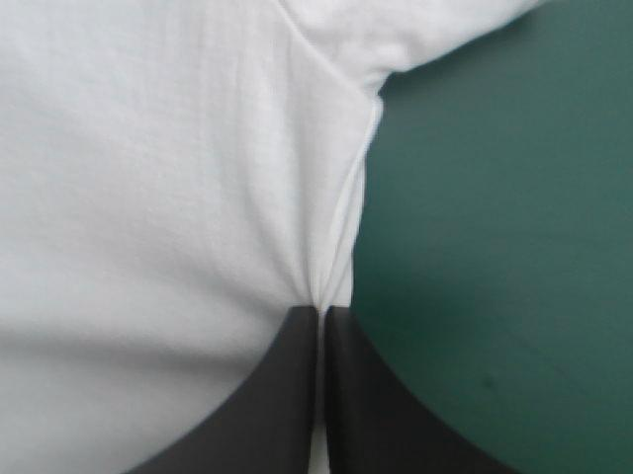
The distance between the lens and the point at (610,334) is 15 centimetres.
The estimated depth of the point at (421,340) from the camera is 16 centimetres.
From the point at (610,334) to the point at (599,301) it is 1 centimetre.
The photo places the point at (602,131) at a depth of 15 centimetres.
From the viewpoint of this photo, the point at (302,389) is 8 centimetres away.
The camera sees the point at (599,301) at a depth of 15 centimetres.
The camera is separated from the point at (575,439) by 16 centimetres.
